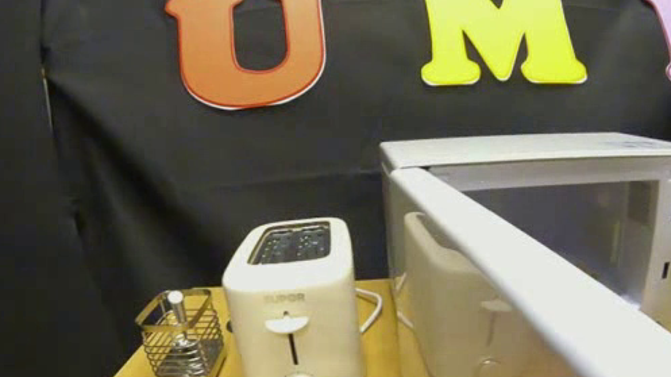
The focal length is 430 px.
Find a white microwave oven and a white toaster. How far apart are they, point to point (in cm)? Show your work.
White microwave oven: pixel (636, 195), depth ≈ 41.0 cm
White toaster: pixel (292, 310), depth ≈ 35.8 cm
Offset across the image ≈ 40.5 cm
Depth offset = 41.0 − 35.8 = 5.2 cm
Straight-line distance = √(offset across the image² + depth offset²) = √(40.5² + 5.2²) = 40.8 cm
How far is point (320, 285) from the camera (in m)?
0.357
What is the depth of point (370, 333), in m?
0.542
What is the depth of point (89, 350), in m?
0.708
